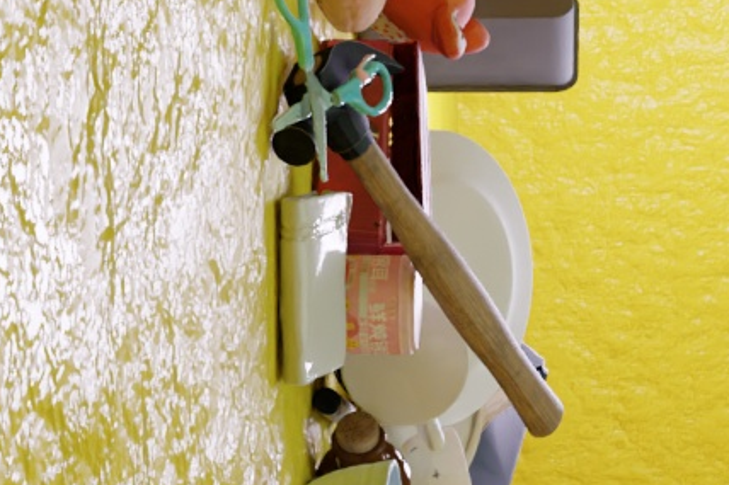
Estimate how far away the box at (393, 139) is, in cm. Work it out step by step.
Edge pixels: (376, 38), (376, 256)
Physical size across the line of sight ≈ 15.8 cm
Size in pixels = 256 − 38 = 218 px
Focal length ≈ 1560 px
Distance = focal length × physical size ÷ size in pixels = 1560 × 15.8 ÷ 218 = 113.1 cm
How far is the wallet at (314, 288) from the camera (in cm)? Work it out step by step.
Edge pixels: (309, 193), (309, 384)
Physical size across the line of sight ≈ 11.7 cm
Size in pixels = 384 − 193 = 191 px
Distance = focal length × physical size ÷ size in pixels = 1560 × 11.7 ÷ 191 = 95.6 cm
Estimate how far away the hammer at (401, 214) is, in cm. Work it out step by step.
Edge pixels: (338, 41), (538, 436)
Physical size across the line of sight ≈ 28.7 cm
Size in pixels = √((538 − 338)² + (436 − 41)²) = 443 px
Distance = focal length × physical size ÷ size in pixels = 1560 × 28.7 ÷ 443 = 101.1 cm
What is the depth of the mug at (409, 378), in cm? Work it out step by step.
Edge pixels: (426, 290), (400, 443)
Physical size across the line of sight ≈ 11.3 cm
Size in pixels = √((426 − 400)² + (443 − 290)²) = 155 px
Distance = focal length × physical size ÷ size in pixels = 1560 × 11.3 ÷ 155 = 113.7 cm
